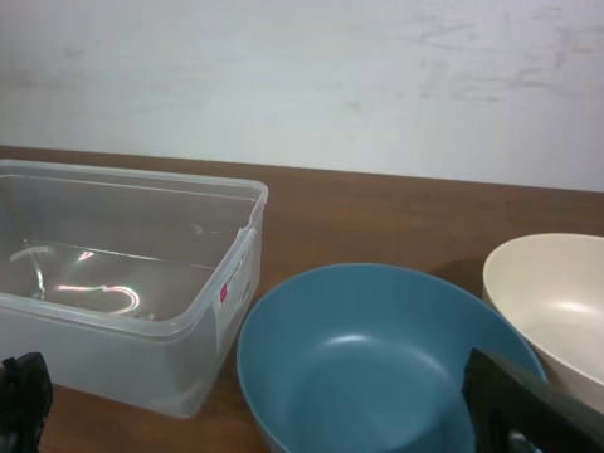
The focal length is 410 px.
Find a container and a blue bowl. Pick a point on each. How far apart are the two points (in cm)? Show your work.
Container: pixel (101, 272), depth ≈ 42.3 cm
Blue bowl: pixel (360, 335), depth ≈ 31.3 cm
Difference across the image ≈ 24.1 cm
Depth difference = 42.3 - 31.3 = 11.0 cm
Distance = √(difference across the image² + depth difference²) = √(24.1² + 11.0²) = 26.5 cm
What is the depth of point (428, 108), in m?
0.540
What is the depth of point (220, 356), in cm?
31.0
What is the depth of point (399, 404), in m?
0.272
